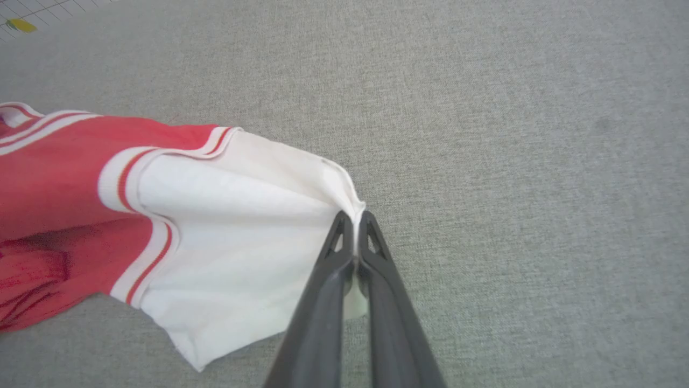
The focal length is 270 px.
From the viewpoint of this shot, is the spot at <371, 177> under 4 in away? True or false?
False.
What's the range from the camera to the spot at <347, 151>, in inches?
That's 5.7 in.
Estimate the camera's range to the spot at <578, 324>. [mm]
It's roughly 105 mm from the lens.
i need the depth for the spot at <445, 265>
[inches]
About 4.7 in.
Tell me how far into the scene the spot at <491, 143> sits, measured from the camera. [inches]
About 5.3 in from the camera.
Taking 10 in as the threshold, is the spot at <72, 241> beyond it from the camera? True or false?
False.
